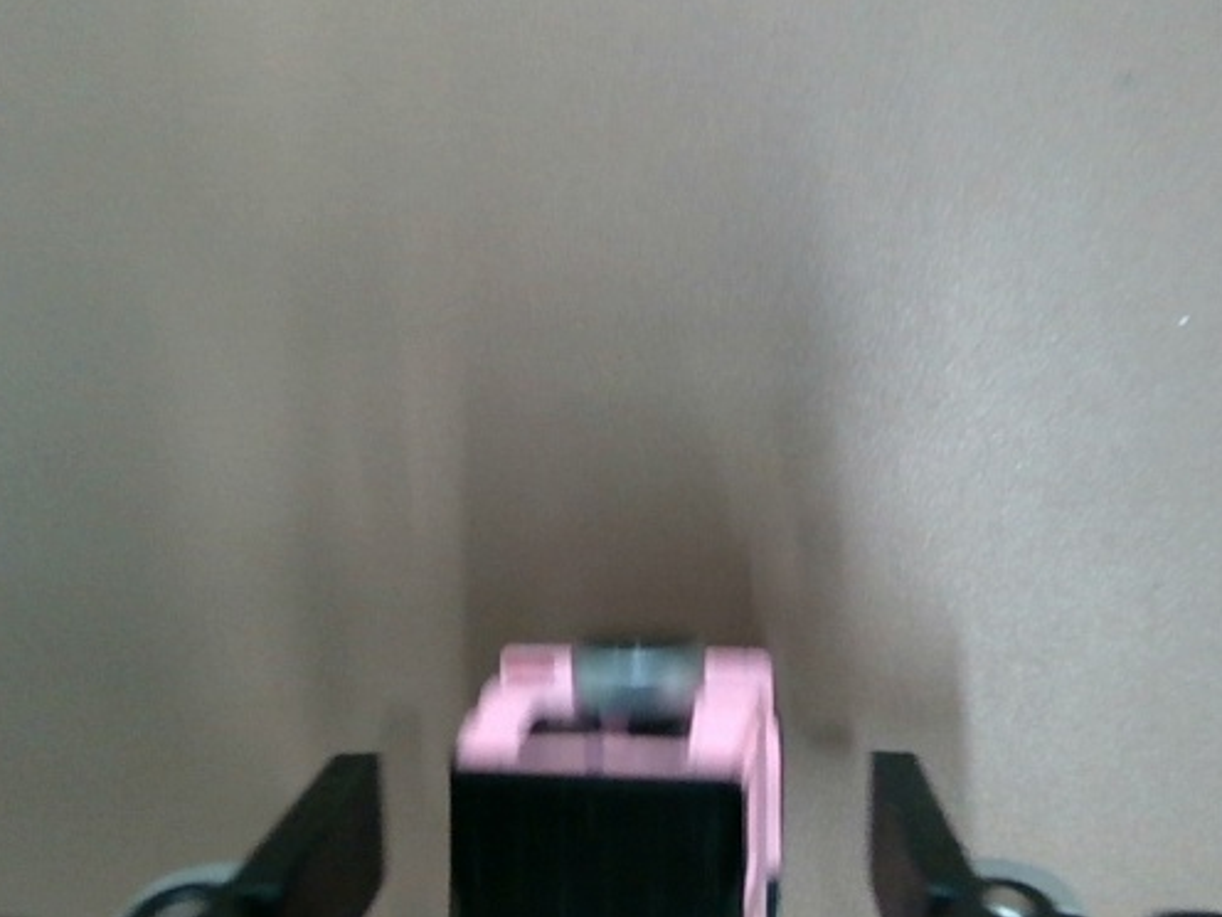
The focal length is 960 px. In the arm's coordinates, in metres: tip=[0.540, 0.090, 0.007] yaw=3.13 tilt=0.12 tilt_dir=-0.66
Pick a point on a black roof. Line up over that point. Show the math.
Black roof: at (604, 883)
Where the gripper would land: (625, 781)
Gap right in the image ≈ 0.004 m
Gap up in the image ≈ 0.002 m
Image right, in the arm's axes = (cos(yaw), sin(yaw)) = (cos(3.13), sin(3.13)) = (-1.000, 0.012)
Image up, in the arm's axes = (-sin(yaw), cos(yaw)) = (-0.012, -1.000)
Move = gap right × image right + gap up × image up = 0.004 × (-1.000, 0.012) + 0.002 × (-0.012, -1.000) = (-0.004, -0.002) m
Target = tip + move = (0.540, 0.090) + (-0.004, -0.002) = (0.536, 0.088) m
Length of the move = √((-0.004)² + (-0.002)²) = 0.004 m
Lined up already (within 0.02 m)? 0.004 < 0.02, so yes
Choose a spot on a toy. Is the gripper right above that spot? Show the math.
Toy: at (619, 814)
Where the gripper would land: (625, 781)
Gap right in the image ≈ 0.006 m
Gap up in the image ≈ 0.011 m (measured in the arm's xy plane; from this camera angle, the point appears below the landing spot)
Image right, in the arm's axes = (cos(yaw), sin(yaw)) = (cos(3.13), sin(3.13)) = (-1.000, 0.012)
Image up, in the arm's axes = (-sin(yaw), cos(yaw)) = (-0.012, -1.000)
Move = gap right × image right + gap up × image up = 0.006 × (-1.000, 0.012) + 0.011 × (-0.012, -1.000) = (-0.006, -0.011) m
Target = tip + move = (0.540, 0.090) + (-0.006, -0.011) = (0.534, 0.079) m
Length of the move = √((-0.006)² + (-0.011)²) = 0.013 m
Lined up (within 0.02 m)? 0.013 < 0.02, so yes
